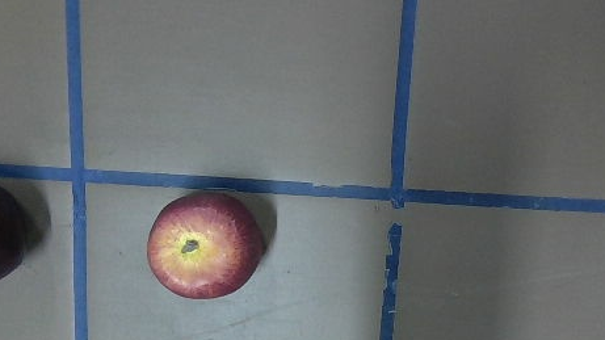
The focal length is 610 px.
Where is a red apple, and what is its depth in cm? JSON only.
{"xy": [205, 248], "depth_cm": 40.2}
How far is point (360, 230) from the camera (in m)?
0.458
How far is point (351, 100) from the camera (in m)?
0.440
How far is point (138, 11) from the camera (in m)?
0.432
